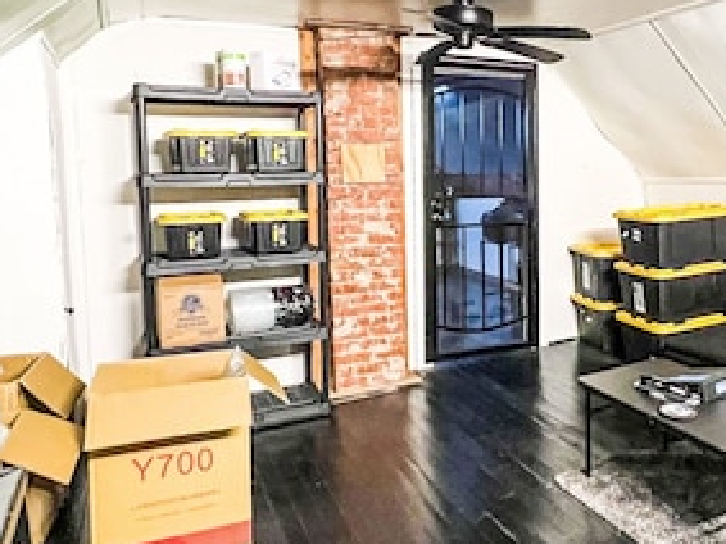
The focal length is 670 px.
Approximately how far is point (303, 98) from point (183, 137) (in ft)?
2.09

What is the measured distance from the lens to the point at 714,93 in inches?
141

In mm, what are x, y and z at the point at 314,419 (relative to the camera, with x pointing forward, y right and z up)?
(3963, -213, -798)

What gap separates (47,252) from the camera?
3053 millimetres

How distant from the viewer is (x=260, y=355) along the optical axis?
14.3 feet

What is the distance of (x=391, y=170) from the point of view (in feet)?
13.8

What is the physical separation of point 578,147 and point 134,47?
302 centimetres

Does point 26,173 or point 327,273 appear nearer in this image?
point 26,173

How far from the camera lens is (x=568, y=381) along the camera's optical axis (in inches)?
165

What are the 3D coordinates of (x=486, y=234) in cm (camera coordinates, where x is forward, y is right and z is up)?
(493, 95, 29)

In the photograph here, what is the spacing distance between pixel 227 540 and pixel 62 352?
118cm

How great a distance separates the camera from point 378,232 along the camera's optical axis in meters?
4.23

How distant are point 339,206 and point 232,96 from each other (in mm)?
895

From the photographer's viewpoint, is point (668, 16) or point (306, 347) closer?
point (668, 16)

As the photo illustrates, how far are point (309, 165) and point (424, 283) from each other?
1175mm

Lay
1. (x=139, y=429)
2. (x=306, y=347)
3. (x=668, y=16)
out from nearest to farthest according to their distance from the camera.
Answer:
(x=139, y=429) → (x=668, y=16) → (x=306, y=347)

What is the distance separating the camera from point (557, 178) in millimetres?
4835

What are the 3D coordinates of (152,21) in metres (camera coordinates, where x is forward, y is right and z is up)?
(3.94, -1.10, 1.41)

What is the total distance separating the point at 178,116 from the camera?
156 inches

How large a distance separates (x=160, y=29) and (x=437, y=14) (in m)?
1.76

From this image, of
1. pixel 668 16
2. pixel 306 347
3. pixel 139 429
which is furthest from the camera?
pixel 306 347

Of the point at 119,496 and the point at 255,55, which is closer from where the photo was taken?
the point at 119,496

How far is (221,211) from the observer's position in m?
3.86
